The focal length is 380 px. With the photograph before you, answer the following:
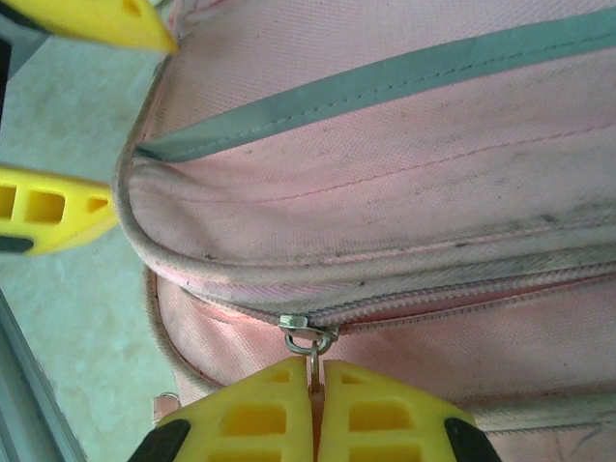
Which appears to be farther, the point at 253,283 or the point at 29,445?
the point at 29,445

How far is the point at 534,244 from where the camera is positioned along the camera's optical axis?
0.248 ft

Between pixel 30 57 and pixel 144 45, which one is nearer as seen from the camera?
pixel 144 45

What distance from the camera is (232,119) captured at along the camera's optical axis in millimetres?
132

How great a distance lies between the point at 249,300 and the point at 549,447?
0.075 m

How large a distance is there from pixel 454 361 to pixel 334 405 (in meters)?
0.035

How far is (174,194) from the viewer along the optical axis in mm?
118

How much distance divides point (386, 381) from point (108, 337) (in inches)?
10.28

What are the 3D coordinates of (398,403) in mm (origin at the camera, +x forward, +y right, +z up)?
(69, 17, -32)

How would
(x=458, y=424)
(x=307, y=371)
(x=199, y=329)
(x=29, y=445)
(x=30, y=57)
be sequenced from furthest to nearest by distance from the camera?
(x=30, y=57)
(x=29, y=445)
(x=199, y=329)
(x=307, y=371)
(x=458, y=424)

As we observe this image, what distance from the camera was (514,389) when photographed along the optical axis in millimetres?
84

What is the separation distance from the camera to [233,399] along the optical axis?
0.070 m

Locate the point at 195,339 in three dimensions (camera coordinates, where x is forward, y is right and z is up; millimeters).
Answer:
(120, -36, -34)

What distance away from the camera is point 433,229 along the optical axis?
0.279 feet

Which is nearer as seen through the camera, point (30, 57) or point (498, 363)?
point (498, 363)

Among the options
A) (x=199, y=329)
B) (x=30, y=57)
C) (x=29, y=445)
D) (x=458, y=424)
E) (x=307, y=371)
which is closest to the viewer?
(x=458, y=424)

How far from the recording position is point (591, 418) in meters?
0.080

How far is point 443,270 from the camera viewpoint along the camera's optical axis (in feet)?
0.256

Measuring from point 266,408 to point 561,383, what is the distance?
6.5 cm

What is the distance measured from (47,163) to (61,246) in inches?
13.48

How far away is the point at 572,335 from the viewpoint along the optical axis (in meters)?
0.081

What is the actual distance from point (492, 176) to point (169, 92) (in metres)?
0.126

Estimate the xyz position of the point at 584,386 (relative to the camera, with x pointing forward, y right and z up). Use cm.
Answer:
(8.1, 6.0, -3.4)
